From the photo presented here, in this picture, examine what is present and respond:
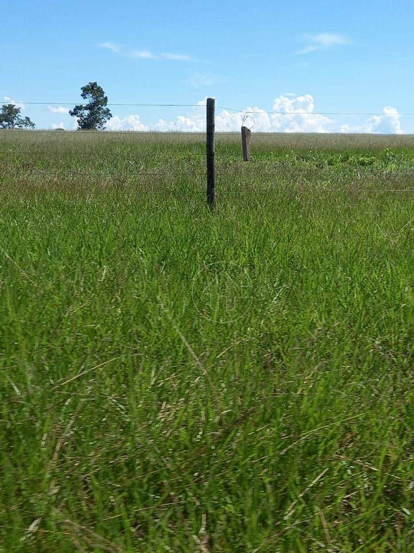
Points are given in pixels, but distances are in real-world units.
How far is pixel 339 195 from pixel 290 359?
4.81 m

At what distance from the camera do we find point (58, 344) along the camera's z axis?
2.31 m

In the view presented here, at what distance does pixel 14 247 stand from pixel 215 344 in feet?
6.55

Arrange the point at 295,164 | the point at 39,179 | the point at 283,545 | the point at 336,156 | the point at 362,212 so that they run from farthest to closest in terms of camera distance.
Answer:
the point at 336,156 > the point at 295,164 > the point at 39,179 > the point at 362,212 > the point at 283,545

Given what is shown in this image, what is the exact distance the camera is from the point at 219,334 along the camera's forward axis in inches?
103

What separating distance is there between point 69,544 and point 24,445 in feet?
1.31

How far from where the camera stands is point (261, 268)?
11.7 feet

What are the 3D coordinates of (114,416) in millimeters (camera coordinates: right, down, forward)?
(-317, 478, 1869)

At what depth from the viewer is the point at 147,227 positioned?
4480mm

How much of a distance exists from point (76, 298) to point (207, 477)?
57.1 inches

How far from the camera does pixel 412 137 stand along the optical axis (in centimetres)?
5225

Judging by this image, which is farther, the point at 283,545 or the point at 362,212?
the point at 362,212

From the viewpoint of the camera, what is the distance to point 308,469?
1.71m

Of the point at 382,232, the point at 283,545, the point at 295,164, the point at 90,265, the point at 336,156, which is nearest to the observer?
the point at 283,545

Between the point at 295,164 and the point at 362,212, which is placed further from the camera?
the point at 295,164

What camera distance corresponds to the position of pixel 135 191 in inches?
249

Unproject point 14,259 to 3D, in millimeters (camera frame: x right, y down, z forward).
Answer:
(-1240, -110, 3502)

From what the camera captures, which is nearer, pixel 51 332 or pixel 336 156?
pixel 51 332

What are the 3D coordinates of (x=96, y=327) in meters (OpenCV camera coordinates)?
(-0.51, 0.24, 2.54)

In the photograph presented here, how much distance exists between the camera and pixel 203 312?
2.85 metres

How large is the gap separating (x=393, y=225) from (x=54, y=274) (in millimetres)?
3303

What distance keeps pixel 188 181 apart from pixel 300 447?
5.52m

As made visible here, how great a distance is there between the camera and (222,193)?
6473mm
